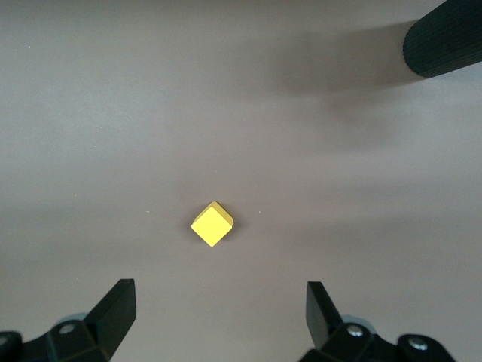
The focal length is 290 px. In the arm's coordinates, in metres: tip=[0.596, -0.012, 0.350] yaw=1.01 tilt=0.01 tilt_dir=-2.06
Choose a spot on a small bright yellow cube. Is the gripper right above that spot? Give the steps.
Small bright yellow cube: at (213, 222)
Where the gripper would land: (237, 192)
Offset right in the picture ~ -0.037 m
Offset up in the picture ~ -0.039 m
Picture right, in the arm's axes = (cos(yaw), sin(yaw)) = (cos(1.01), sin(1.01)) = (0.532, 0.847)
Picture up, in the arm's axes = (-sin(yaw), cos(yaw)) = (-0.847, 0.532)
Move = offset right * picture right + offset up * picture up = -0.037 * (0.532, 0.847) + (-0.039) * (-0.847, 0.532) = (0.013, -0.052) m
Target = tip + move = (0.596, -0.012) + (0.013, -0.052) = (0.609, -0.064) m
Length of the move = sqrt(0.013**2 + (-0.052)**2) = 0.054 m
Lined up (within 0.02 m)? 0.054 >= 0.02, so no
